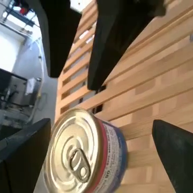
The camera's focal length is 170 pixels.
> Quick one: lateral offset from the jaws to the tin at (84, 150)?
11 millimetres left to line up with the tin at (84, 150).
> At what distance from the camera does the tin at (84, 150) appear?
Close to 139 millimetres.
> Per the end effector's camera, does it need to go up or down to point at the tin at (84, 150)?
The answer is down.
